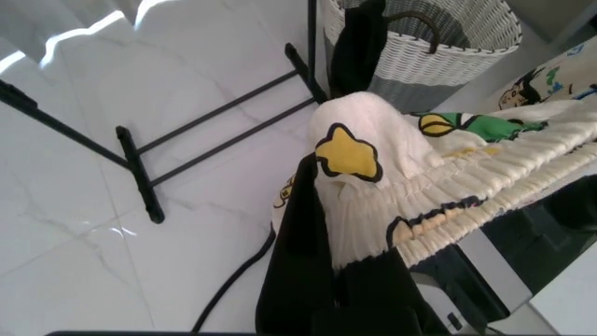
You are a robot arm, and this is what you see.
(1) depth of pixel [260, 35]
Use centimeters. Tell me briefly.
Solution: Pixel [260, 35] has a depth from the camera of 125cm.
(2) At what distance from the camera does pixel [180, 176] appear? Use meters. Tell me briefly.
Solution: The z-distance from the camera to pixel [180, 176] is 1.05m.
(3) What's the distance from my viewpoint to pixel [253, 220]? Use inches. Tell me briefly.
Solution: Seen from the camera, pixel [253, 220] lies at a depth of 39in.
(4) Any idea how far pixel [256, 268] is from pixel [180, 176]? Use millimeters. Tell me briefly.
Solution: The distance of pixel [256, 268] from pixel [180, 176] is about 414mm.
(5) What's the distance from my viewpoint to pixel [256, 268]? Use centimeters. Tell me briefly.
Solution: Pixel [256, 268] has a depth from the camera of 96cm.
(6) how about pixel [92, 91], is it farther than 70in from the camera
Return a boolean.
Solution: False
